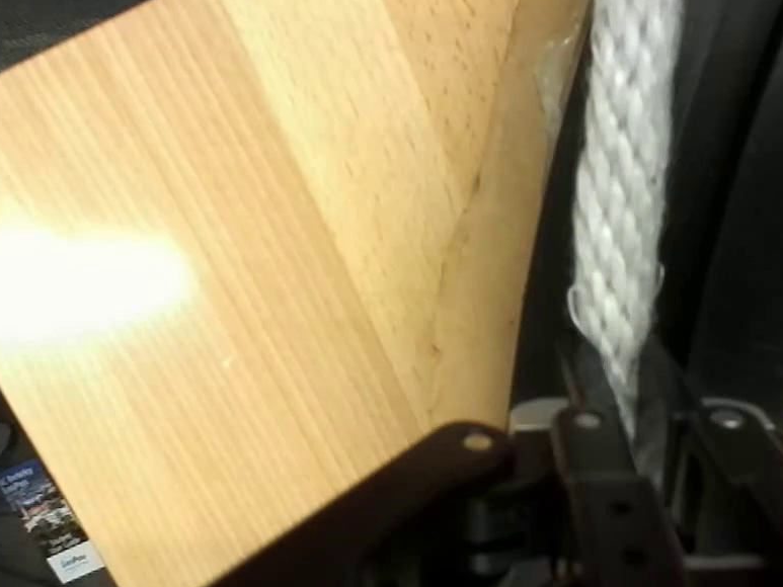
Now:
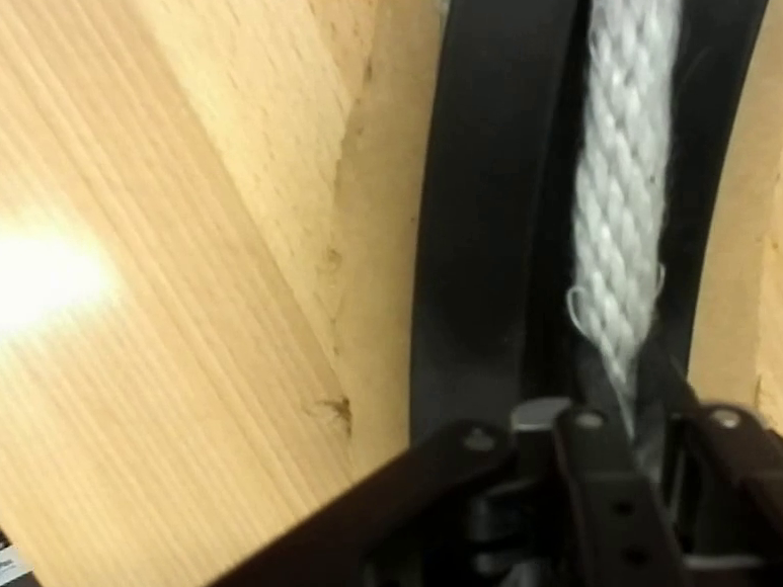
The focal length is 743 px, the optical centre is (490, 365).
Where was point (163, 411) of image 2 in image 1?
[263, 471]
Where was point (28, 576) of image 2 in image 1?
[102, 571]
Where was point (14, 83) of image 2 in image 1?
[150, 166]
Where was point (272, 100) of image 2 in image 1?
[385, 187]
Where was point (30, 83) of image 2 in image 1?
[165, 166]
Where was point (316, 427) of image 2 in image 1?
hidden
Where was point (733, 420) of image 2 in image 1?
on the gripper
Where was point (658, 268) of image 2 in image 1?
moved
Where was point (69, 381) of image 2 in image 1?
[179, 439]
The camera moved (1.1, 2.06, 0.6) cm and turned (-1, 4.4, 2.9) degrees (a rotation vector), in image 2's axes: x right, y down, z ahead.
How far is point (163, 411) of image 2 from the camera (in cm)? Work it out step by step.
Same point in image 1: (263, 471)
Lens distortion: small
Without the rotation = (263, 471) rotated by (1, -4.4, -2.9) degrees = (205, 474)
Shift in y = 474 - 411 = 63 px
Pixels from centre = 474 - 365 = 109 px
Depth = (focal length · move down - pixels from centre · move ahead) / shift = (743 · 2.06 - 109 · 0.6) / 63 = (1530.58 - 65.4) / 63 = 1465.18 / 63 = 23.3 cm
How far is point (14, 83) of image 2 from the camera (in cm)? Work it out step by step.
Same point in image 1: (150, 166)
Lens distortion: small
Without the rotation = (150, 166) rotated by (1, -4.4, -2.9) degrees = (66, 163)
Shift in y = 163 - 83 = 80 px
Pixels from centre = 163 - 365 = -202 px
Depth = (focal length · move down - pixels from centre · move ahead) / shift = (743 · 2.06 - (-202) · 0.6) / 80 = (1530.58 - (-121.2)) / 80 = 1651.78 / 80 = 20.6 cm
